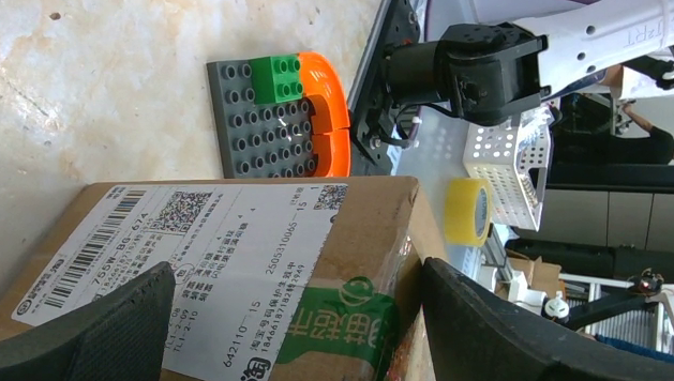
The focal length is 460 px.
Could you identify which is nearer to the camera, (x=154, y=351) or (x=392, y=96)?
(x=154, y=351)

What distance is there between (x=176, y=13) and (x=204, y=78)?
0.042 m

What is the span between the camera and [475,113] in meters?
0.452

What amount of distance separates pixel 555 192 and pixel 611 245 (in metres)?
0.672

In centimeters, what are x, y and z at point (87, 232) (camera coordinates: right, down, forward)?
(-11.3, 1.9, 19.9)

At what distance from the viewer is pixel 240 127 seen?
0.317 meters

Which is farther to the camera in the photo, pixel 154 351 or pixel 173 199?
pixel 173 199

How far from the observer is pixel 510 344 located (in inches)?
3.43

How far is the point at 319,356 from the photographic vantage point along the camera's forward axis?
0.383 feet

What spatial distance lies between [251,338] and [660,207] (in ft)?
14.364

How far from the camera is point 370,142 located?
484 millimetres

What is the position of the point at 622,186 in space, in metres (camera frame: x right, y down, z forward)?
(2.200, -0.025, 3.765)

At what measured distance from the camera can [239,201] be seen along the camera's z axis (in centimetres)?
16.8

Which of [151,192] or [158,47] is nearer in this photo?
[151,192]

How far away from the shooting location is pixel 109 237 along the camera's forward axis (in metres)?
0.187

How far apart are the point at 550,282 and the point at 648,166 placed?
146.1cm

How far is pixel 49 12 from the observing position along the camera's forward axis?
211 mm

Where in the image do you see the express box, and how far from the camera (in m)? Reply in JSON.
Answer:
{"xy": [265, 276], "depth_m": 0.140}
